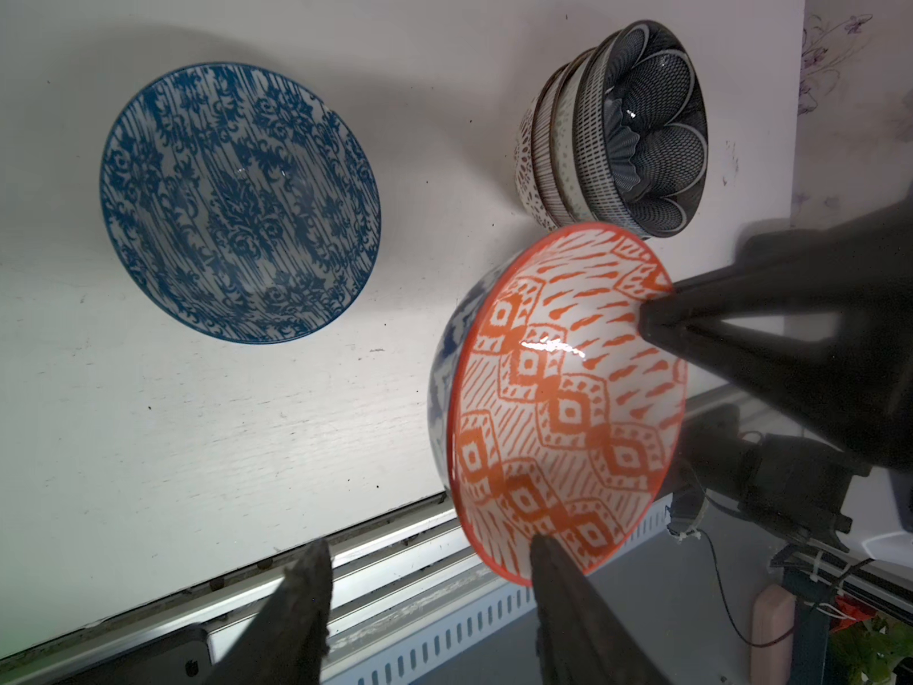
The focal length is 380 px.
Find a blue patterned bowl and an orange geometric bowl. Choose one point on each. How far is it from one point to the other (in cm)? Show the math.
Blue patterned bowl: pixel (240, 196), depth ≈ 21.5 cm
Orange geometric bowl: pixel (567, 393), depth ≈ 17.6 cm
Gap in the image plane ≈ 19.6 cm
Depth gap = 21.5 - 17.6 = 3.9 cm
Distance = √(gap in the image plane² + depth gap²) = √(19.6² + 3.9²) = 20.0 cm
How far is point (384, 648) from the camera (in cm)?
30.0
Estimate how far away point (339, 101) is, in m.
0.24
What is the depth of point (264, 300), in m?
0.21
